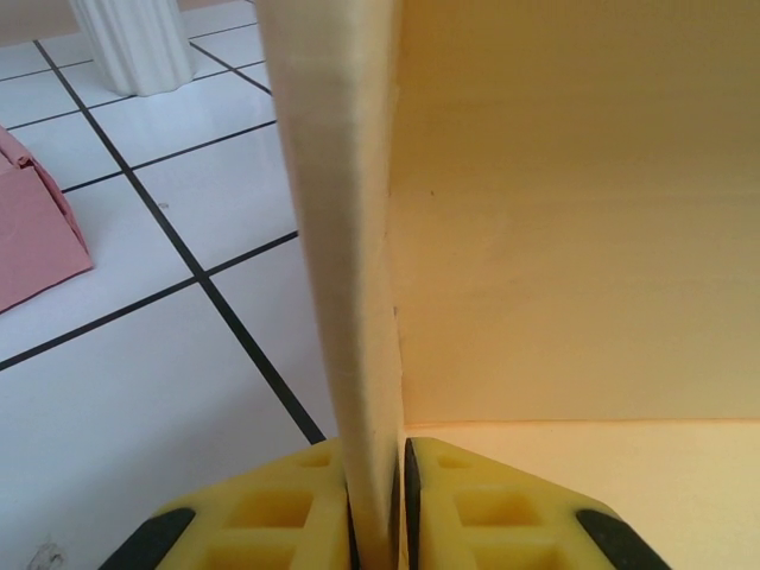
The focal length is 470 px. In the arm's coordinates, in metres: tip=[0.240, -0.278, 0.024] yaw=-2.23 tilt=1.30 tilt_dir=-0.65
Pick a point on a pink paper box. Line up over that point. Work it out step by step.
Pink paper box: at (43, 249)
Where the gripper would land: (386, 502)
Gap right in the image ≈ -0.116 m
Gap up in the image ≈ 0.080 m
Image right, in the arm's axes = (cos(yaw), sin(yaw)) = (cos(-2.23), sin(-2.23)) = (-0.612, -0.790)
Image up, in the arm's axes = (-sin(yaw), cos(yaw)) = (0.790, -0.612)
Move = gap right × image right + gap up × image up = -0.116 × (-0.612, -0.790) + 0.080 × (0.790, -0.612) = (0.134, 0.043) m
Target = tip + move = (0.240, -0.278) + (0.134, 0.043) = (0.374, -0.235) m
Length of the move = √(0.134² + 0.043²) = 0.141 m
Lined up before moving (within 0.02 m)? 0.141 ≥ 0.02, so no
